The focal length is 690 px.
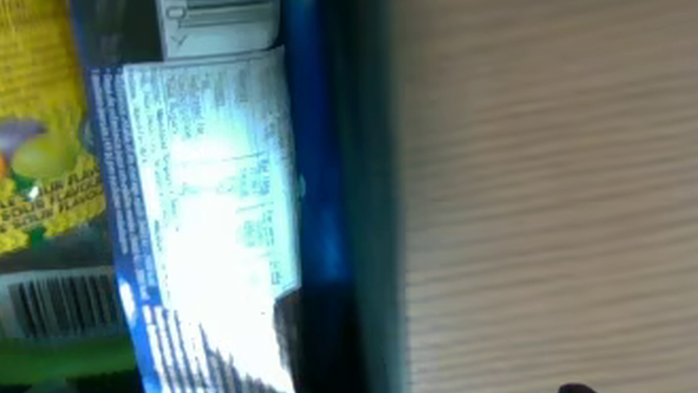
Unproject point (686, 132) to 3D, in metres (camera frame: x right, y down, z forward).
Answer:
(0.089, -0.017, 0.186)

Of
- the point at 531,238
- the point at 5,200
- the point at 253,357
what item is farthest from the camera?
the point at 531,238

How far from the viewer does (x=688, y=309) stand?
0.21m

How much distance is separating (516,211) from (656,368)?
7.2 centimetres

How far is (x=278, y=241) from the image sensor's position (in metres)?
0.12

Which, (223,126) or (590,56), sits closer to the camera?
(223,126)

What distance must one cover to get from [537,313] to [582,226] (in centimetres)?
2.8

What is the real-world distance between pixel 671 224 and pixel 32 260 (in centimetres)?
16.7

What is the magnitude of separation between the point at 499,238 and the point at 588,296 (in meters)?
0.03

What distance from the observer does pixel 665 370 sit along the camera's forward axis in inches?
8.42

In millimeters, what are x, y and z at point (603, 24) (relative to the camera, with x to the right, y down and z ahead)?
(63, -43, 173)

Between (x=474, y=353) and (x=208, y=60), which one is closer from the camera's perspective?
(x=208, y=60)

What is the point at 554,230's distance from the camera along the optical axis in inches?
7.55

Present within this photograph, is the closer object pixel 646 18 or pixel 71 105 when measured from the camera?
pixel 71 105

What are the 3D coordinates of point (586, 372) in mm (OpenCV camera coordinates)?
(70, 52, 211)

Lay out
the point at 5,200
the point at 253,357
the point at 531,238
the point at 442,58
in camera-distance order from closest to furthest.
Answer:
the point at 5,200 → the point at 253,357 → the point at 442,58 → the point at 531,238

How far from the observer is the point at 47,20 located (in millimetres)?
99

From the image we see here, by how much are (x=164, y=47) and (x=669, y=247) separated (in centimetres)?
15.6

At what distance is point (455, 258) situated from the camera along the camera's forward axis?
0.19m

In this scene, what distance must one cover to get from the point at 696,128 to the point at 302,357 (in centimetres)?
12.5

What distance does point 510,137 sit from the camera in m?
0.18

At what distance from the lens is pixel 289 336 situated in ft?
0.42

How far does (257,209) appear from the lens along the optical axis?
4.64 inches
